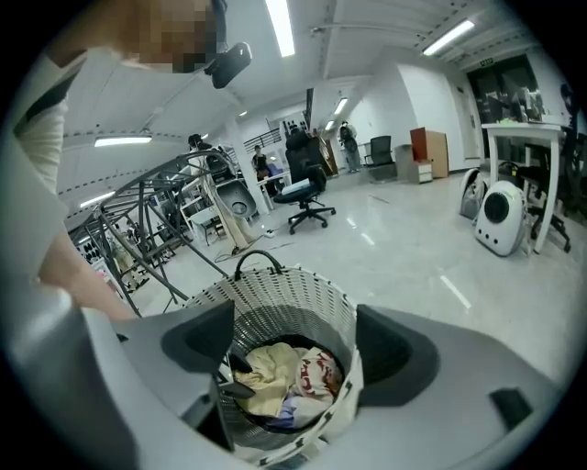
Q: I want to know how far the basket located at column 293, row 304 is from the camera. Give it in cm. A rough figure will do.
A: 35 centimetres
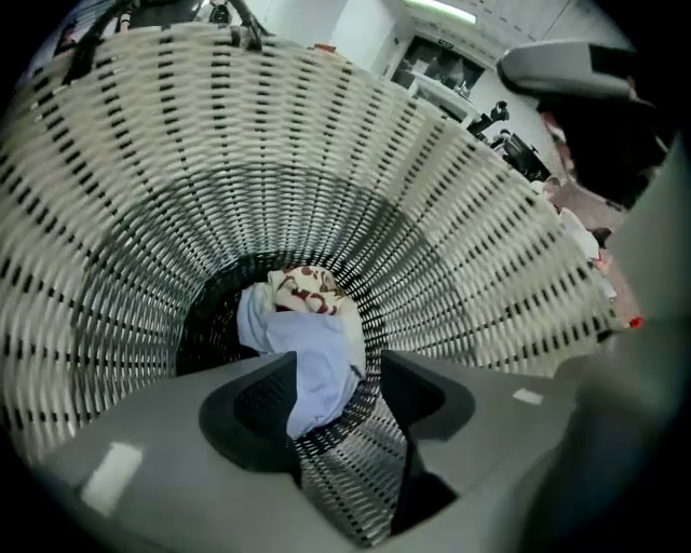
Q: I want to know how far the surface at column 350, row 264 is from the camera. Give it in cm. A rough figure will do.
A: 32 centimetres
